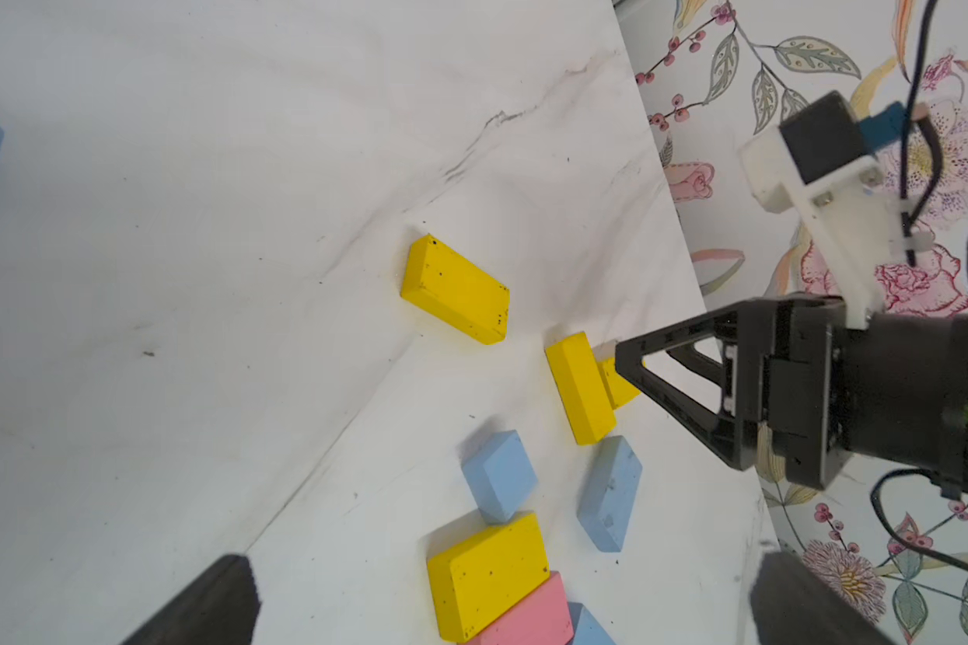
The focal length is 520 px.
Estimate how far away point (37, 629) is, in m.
0.132
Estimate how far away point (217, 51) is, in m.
0.215
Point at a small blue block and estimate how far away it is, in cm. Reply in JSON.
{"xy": [501, 474], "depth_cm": 25.0}
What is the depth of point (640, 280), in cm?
46.2
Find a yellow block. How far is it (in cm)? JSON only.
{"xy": [445, 287], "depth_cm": 25.5}
